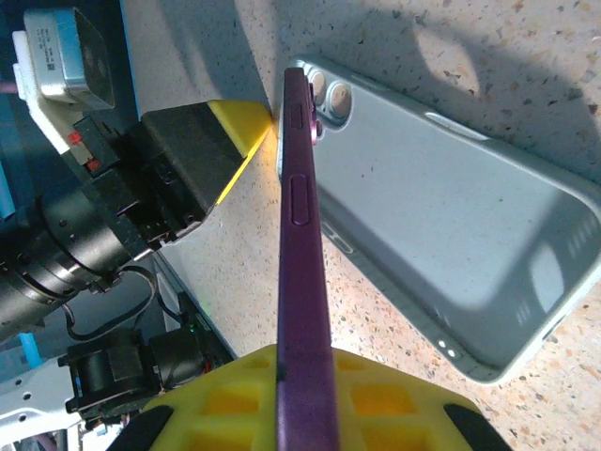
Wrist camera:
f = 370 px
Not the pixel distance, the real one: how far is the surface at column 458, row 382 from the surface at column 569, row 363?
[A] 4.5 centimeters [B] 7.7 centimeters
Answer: [A] 4.5 centimeters
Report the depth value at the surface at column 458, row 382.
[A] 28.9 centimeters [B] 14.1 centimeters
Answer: [B] 14.1 centimeters
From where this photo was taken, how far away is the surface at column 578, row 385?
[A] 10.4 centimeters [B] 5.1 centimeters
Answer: [A] 10.4 centimeters
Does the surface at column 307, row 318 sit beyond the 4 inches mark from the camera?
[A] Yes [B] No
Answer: [B] No
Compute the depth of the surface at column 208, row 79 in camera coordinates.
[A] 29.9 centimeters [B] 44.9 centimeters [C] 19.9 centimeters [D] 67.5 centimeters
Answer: [A] 29.9 centimeters
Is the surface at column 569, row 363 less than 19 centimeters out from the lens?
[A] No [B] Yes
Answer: [B] Yes
